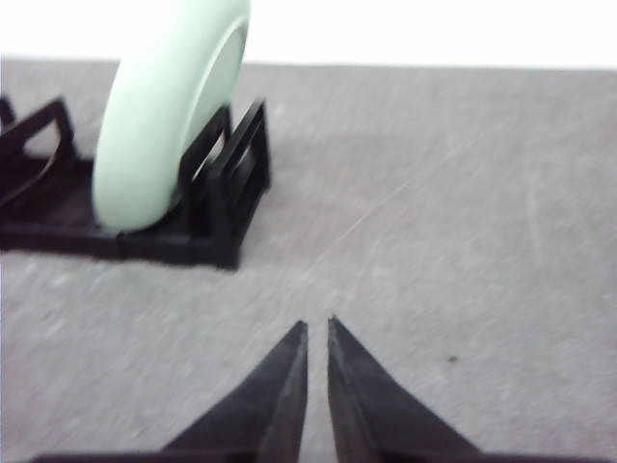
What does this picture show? A pale green, rounded dish-like object stands upright in a black rack on a grey mottled surface, with the dark tips of your gripper at the bottom.
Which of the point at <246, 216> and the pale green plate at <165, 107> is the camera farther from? point at <246, 216>
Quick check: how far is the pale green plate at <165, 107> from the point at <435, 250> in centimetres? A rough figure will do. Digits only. 21
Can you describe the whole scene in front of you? You are looking over a grey, speckled surface that is mostly bare, with a plain white background beyond its far edge. On the left, a black slotted rack holds a pale green, rounded object that looks like a plate standing on its edge. Your two dark gripper fingers reach in from the bottom of the view and have nothing visible between them.
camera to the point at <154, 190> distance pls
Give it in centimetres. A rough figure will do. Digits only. 25
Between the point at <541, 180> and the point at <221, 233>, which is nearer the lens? point at <221, 233>
